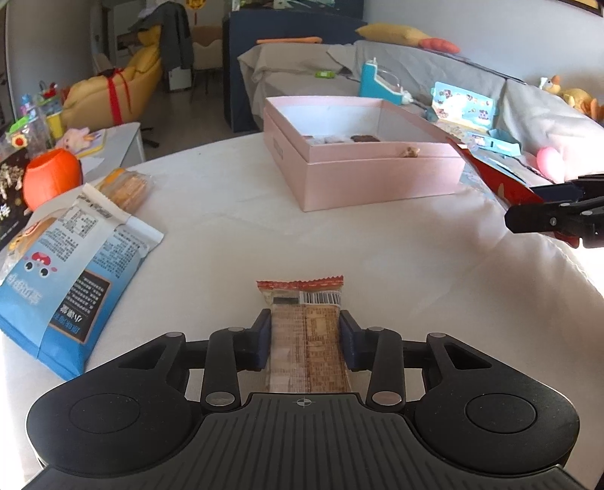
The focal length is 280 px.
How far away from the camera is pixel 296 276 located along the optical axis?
20.5 centimetres

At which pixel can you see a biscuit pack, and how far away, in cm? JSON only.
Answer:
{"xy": [127, 189], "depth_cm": 23.9}

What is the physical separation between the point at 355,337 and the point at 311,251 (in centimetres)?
12.5

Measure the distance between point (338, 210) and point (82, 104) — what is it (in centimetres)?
168.6

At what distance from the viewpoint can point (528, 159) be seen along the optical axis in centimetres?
66.3

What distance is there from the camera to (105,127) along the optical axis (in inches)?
50.68

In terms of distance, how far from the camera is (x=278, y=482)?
36 millimetres

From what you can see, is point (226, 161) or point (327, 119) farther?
point (327, 119)

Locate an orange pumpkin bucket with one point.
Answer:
[51,179]

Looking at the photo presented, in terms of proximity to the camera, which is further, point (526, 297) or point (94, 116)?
point (94, 116)

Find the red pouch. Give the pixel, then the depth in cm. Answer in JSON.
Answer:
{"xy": [502, 181], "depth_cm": 15.6}

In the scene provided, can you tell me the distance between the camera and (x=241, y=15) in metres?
1.271

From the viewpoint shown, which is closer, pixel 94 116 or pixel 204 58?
pixel 94 116

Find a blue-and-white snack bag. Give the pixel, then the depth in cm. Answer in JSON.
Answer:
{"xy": [72, 271], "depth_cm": 14.9}

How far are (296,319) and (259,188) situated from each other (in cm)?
18.8

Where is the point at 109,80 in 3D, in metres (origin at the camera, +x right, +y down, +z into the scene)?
(-1.105, -0.964, 1.105)

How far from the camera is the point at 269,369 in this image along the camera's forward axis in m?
0.120

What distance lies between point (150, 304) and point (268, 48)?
1.697 meters

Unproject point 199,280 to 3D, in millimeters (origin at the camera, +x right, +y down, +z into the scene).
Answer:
(-75, 23, 195)

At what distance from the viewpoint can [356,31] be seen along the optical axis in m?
1.302

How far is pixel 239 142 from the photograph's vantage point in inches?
15.32

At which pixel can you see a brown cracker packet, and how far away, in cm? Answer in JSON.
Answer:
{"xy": [306, 327], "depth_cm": 13.5}

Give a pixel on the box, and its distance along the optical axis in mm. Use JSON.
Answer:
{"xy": [378, 176], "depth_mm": 259}
